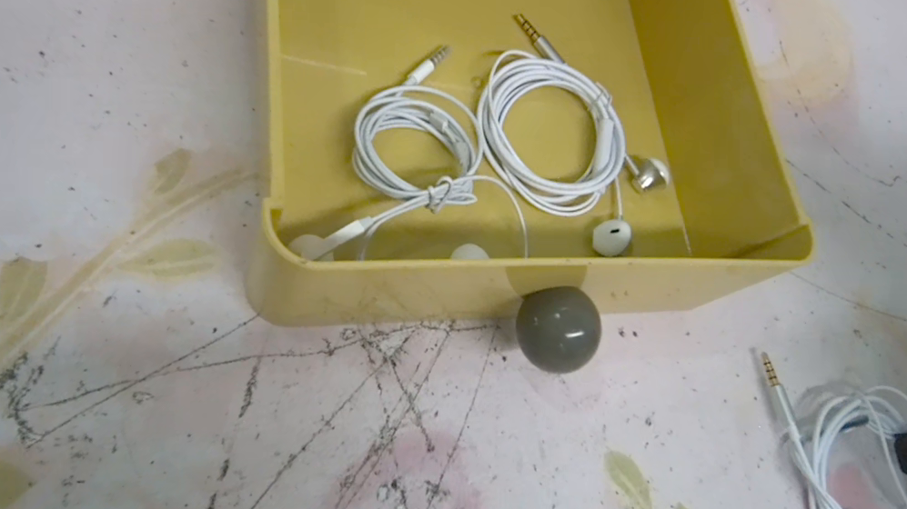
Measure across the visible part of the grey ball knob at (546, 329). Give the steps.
Actual size ~ 2.7 cm
Endpoints: (517, 329), (600, 329)
Size in the image = 600 - 517 = 83 px
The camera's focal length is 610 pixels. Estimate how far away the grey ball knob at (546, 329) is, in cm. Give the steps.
Depth = focal length * actual size / size in the image = 610 * 2.7 / 83 = 19.8 cm
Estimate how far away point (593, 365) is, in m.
0.25
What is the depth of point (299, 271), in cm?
15.9
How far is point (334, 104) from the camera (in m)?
0.24
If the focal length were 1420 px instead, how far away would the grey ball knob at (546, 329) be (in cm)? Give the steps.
Depth = focal length * actual size / size in the image = 1420 * 2.7 / 83 = 46.2 cm
